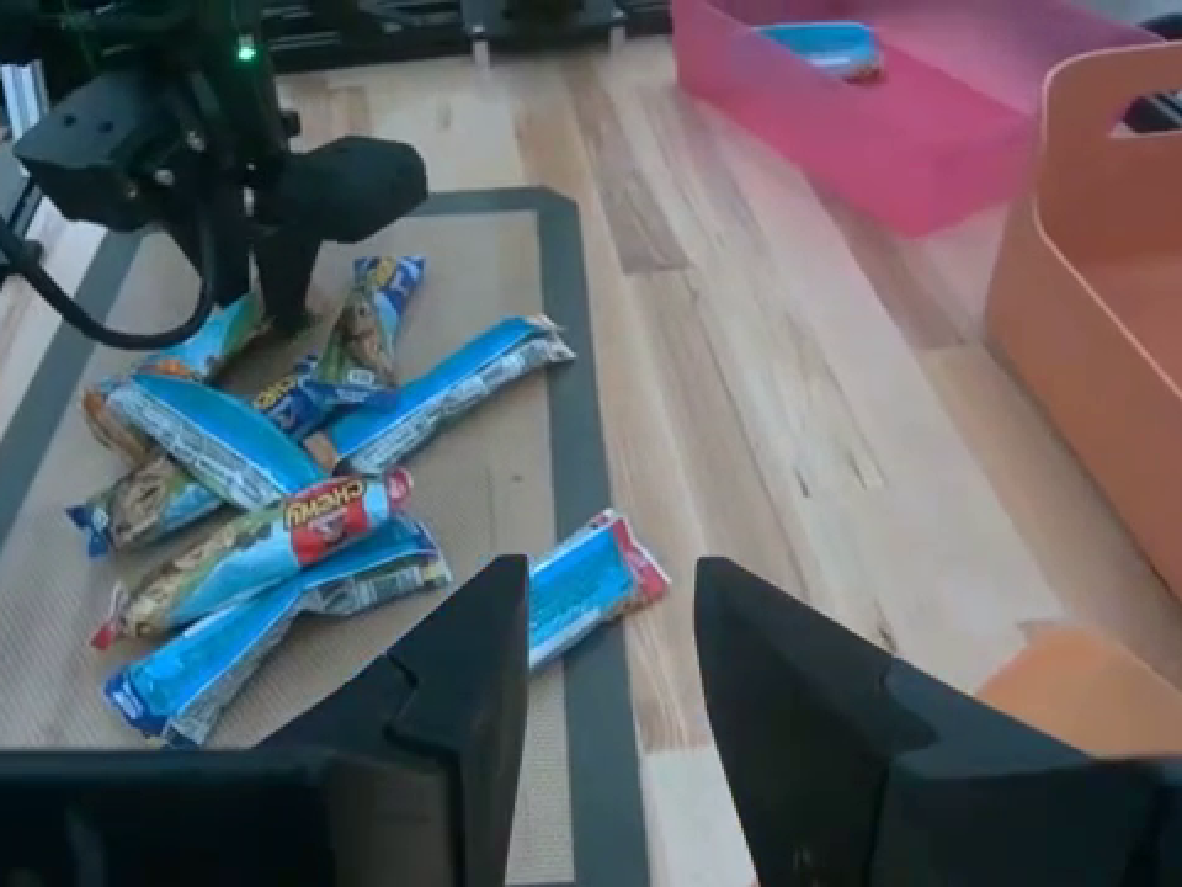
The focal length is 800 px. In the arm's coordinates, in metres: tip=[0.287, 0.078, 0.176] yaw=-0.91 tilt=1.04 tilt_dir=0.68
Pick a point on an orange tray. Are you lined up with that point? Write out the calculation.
Orange tray: at (1156, 296)
Going straight down, the gripper lands at: (588, 875)
Error right in the picture ~ 0.308 m
Error up in the picture ~ 0.266 m
Picture right, in the arm's axes = (cos(yaw), sin(yaw)) = (cos(-0.91), sin(-0.91)) = (0.614, -0.790)
Picture up, in the arm's axes = (-sin(yaw), cos(yaw)) = (0.790, 0.614)
Move = error right * picture right + error up * picture up = 0.308 * (0.614, -0.790) + 0.266 * (0.790, 0.614) = (0.399, -0.080) m
Target = tip + move = (0.287, 0.078) + (0.399, -0.080) = (0.686, -0.002) m
Distance to move = sqrt(0.399**2 + (-0.080)**2) = 0.407 m
Lined up (within 0.02 m)? 0.407 >= 0.02, so no
